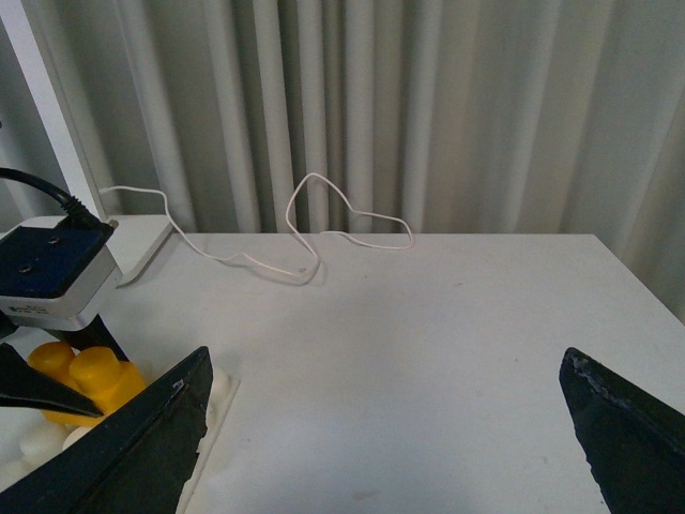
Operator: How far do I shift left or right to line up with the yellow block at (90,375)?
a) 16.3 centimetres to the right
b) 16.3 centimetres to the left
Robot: b) 16.3 centimetres to the left
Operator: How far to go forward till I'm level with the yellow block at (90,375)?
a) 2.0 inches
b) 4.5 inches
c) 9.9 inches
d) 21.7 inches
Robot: b) 4.5 inches
